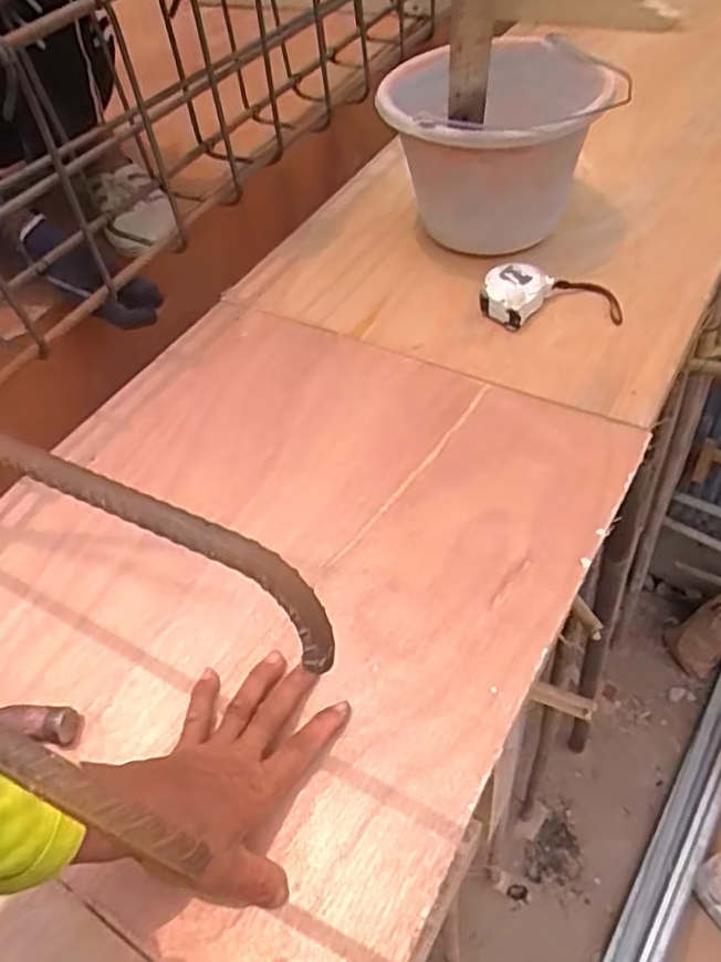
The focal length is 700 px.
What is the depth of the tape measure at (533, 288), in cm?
74.8
